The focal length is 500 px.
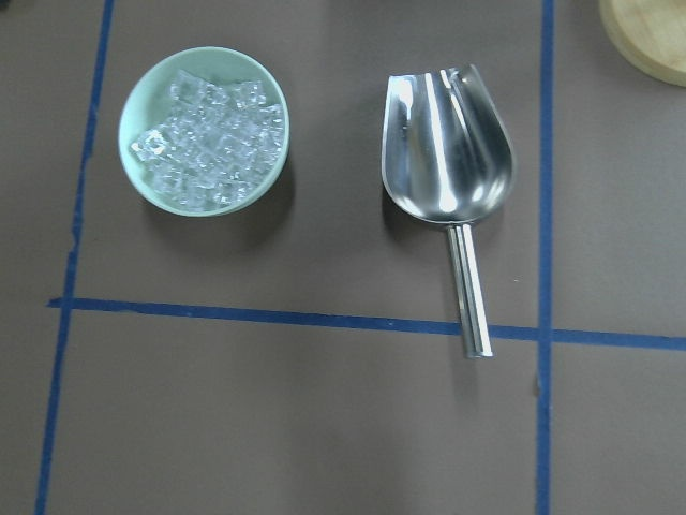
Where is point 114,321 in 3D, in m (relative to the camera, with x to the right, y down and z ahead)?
(-0.198, 0.056, 0.426)

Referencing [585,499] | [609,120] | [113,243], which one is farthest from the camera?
[113,243]

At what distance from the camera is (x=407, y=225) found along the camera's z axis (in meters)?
0.41

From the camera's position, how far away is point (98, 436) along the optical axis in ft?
1.36

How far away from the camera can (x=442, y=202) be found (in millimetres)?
382

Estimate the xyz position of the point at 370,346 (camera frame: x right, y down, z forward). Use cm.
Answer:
(2.1, 7.2, 39.9)

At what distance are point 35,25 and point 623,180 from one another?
1.802 feet

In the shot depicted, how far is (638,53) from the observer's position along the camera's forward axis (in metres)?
0.39

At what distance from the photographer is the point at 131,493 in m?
0.41

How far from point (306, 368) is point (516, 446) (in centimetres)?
17.2

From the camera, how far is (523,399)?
380 mm

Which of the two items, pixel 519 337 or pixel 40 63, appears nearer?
pixel 519 337

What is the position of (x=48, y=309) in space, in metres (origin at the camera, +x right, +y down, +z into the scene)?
(-0.260, 0.047, 0.435)

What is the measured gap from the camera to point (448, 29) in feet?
1.40

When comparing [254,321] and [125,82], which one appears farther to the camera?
[125,82]

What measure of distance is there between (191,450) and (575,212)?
0.36m

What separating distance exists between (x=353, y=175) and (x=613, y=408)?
271 mm

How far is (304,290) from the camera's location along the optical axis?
411 millimetres

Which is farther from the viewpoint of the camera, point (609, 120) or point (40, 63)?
point (40, 63)

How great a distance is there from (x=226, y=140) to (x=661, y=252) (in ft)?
1.15

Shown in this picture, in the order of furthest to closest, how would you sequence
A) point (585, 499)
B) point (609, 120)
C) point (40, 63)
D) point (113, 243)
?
point (40, 63)
point (113, 243)
point (609, 120)
point (585, 499)

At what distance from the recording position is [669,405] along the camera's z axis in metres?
0.37

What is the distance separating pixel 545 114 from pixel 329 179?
185 mm
